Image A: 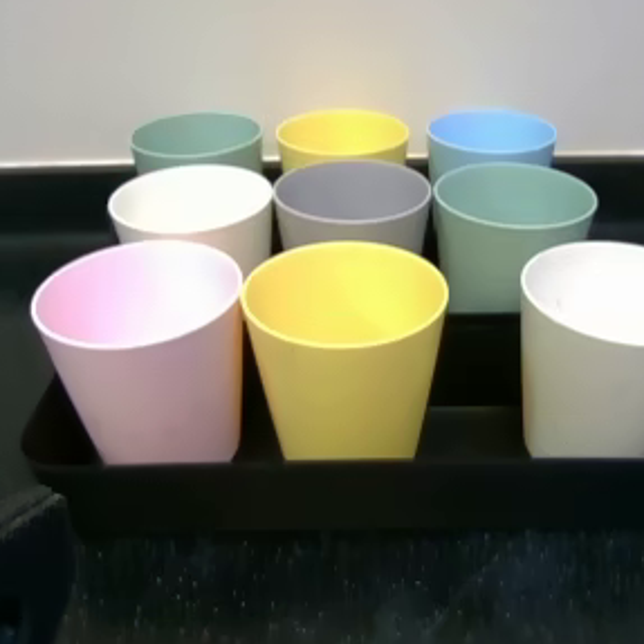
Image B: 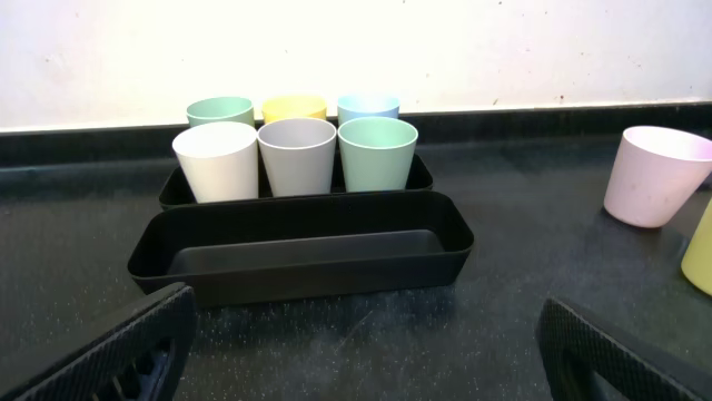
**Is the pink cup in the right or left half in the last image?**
right

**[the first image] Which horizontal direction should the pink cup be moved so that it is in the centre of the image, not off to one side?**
right

